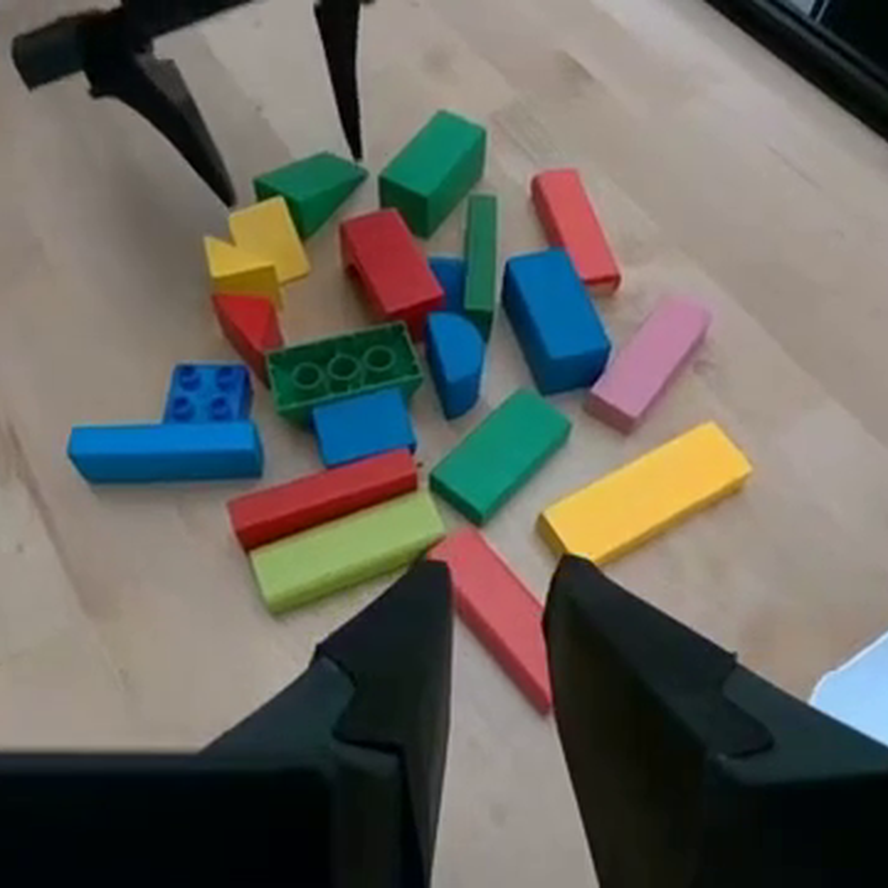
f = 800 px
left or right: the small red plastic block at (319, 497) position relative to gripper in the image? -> left
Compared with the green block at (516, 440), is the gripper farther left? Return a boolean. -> True
